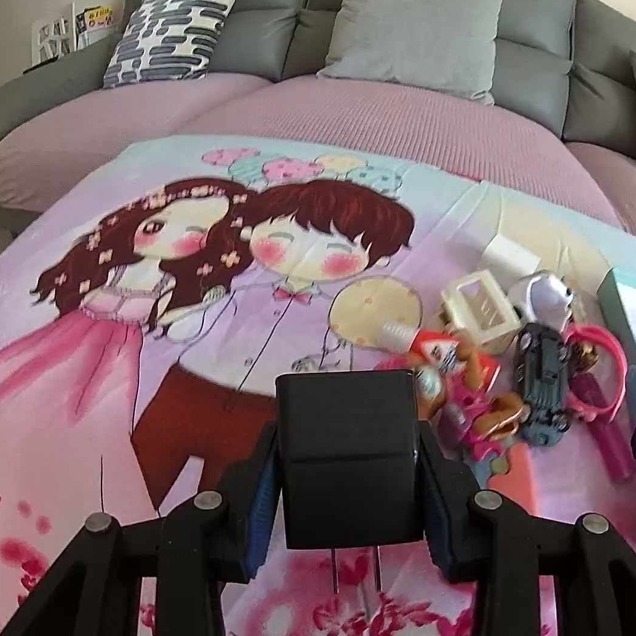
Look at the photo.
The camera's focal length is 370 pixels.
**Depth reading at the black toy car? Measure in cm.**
19.1cm.

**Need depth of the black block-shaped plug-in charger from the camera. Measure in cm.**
9.9cm.

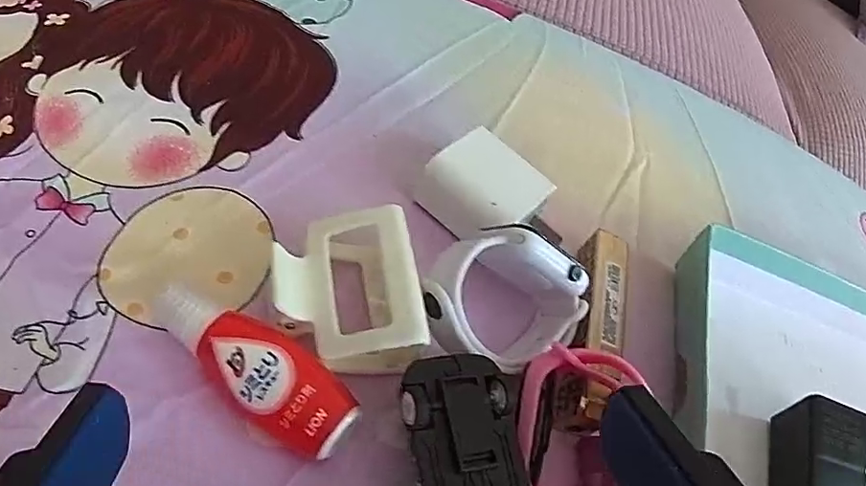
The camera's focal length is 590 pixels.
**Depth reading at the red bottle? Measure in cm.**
16.7cm.

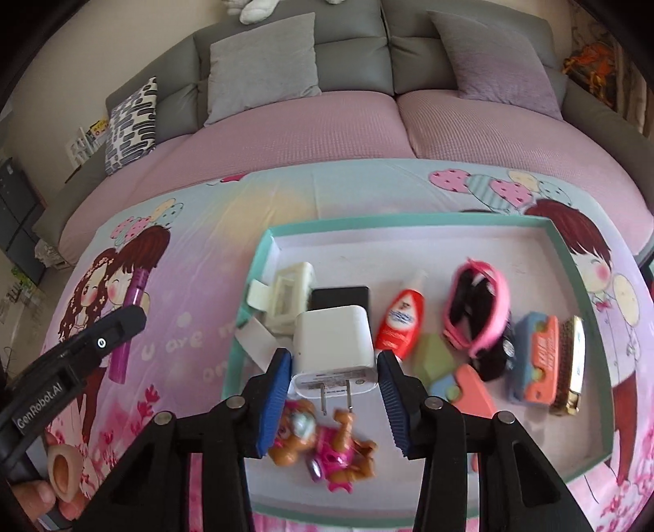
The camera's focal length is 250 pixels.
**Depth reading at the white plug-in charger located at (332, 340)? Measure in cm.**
12.4cm.

